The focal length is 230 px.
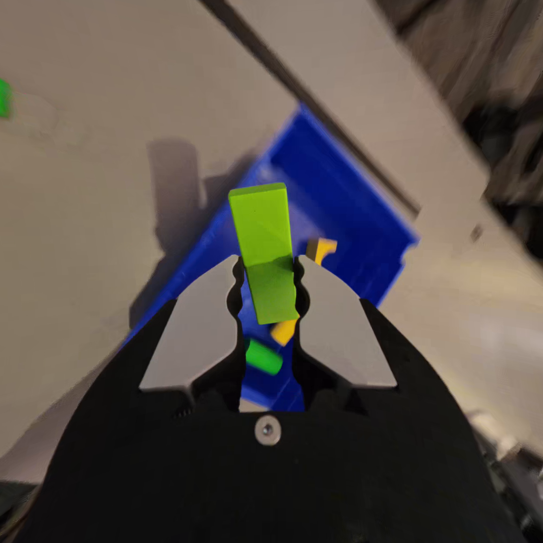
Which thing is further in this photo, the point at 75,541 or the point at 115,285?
the point at 115,285

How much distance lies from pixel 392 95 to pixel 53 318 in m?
0.542

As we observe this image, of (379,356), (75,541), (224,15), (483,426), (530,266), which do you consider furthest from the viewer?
(530,266)

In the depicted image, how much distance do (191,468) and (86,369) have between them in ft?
1.027

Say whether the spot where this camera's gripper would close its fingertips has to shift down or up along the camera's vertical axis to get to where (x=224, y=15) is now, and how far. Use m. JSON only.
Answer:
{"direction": "up", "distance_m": 0.282}

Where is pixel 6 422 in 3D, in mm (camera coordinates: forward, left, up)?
(251, 292, -166)

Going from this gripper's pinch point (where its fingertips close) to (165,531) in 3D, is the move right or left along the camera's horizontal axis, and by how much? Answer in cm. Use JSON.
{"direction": "left", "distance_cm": 1.6}

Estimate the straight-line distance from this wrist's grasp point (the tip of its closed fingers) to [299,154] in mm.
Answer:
174

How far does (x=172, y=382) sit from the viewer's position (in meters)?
0.064

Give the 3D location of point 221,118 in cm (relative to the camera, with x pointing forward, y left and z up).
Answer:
(27.3, 5.9, 18.3)

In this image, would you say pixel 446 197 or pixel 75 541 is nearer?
pixel 75 541

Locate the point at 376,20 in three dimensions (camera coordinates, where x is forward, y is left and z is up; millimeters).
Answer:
(320, -147, 353)

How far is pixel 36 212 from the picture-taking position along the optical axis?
0.751ft

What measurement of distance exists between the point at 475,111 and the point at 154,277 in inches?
76.88

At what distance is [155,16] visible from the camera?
0.235 meters

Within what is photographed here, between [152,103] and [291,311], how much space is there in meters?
0.269

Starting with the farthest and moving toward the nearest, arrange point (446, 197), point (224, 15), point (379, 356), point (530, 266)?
point (530, 266) → point (446, 197) → point (224, 15) → point (379, 356)

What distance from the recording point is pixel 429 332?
521mm

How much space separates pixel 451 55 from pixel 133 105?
5.999 feet

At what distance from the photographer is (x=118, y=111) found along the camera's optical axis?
238mm

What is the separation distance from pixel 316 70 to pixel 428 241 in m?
0.345

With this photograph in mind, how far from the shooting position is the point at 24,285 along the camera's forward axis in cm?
23.5

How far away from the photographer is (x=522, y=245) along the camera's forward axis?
2.282 feet

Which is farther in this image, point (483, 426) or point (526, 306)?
point (526, 306)

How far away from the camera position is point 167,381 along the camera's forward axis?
0.064 meters

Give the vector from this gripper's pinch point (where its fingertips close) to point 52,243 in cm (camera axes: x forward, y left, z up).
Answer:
(9.2, 22.7, 2.3)

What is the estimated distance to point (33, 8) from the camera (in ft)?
0.669
